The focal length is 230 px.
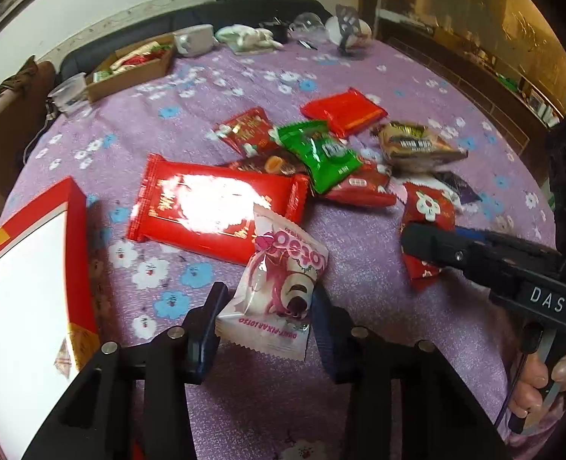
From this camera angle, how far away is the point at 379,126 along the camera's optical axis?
18.3 centimetres

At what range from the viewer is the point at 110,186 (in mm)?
171

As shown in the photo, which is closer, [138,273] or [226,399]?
[226,399]

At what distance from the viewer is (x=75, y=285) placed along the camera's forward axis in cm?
9.4

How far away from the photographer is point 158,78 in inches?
12.12

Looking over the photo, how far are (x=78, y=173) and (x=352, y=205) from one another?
28.5 centimetres

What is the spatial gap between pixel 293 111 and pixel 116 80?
34.5cm

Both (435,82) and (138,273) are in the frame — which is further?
(435,82)

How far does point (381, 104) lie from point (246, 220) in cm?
26.8

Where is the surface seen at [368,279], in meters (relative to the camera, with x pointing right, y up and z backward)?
(0.055, -0.032, -0.140)

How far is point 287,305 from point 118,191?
176mm

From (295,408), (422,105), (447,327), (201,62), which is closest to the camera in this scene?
(295,408)

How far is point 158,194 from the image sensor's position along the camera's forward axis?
0.455ft

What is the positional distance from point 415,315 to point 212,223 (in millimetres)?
142

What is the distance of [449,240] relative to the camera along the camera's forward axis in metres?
0.10

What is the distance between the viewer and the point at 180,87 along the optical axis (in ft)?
0.88

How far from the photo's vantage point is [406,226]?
122 mm

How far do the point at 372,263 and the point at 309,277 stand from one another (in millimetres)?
55

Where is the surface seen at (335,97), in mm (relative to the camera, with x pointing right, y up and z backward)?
(62, 150, -230)

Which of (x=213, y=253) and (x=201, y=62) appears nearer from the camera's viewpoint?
(x=213, y=253)

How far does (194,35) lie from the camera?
1.058 ft

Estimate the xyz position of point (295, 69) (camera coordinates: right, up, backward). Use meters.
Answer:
(0.024, 0.256, -0.309)

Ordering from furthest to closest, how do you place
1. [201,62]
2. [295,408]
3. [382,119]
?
1. [201,62]
2. [382,119]
3. [295,408]
